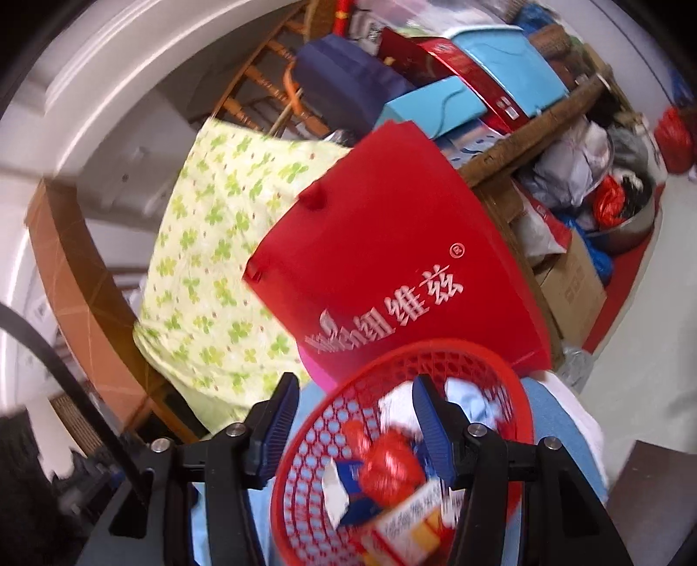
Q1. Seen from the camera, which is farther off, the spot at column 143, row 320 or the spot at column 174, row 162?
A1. the spot at column 174, row 162

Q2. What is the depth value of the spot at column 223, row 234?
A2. 117.8 cm

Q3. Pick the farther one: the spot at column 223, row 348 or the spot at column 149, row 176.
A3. the spot at column 149, row 176

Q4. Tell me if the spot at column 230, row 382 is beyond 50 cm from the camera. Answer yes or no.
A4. yes

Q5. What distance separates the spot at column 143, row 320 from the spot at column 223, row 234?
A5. 72.3 cm

